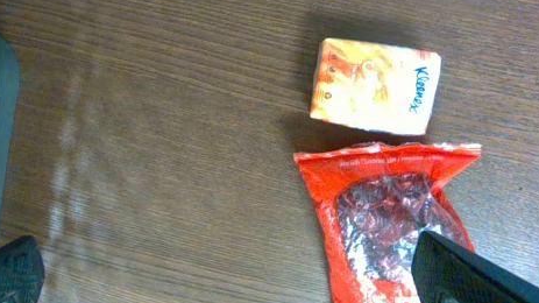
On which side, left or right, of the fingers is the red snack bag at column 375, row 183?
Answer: right
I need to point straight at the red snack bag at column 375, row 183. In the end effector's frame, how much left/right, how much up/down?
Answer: 9.4 centimeters to the right, then 7.2 centimeters down
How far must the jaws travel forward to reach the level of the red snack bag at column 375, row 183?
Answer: 13.1 centimeters
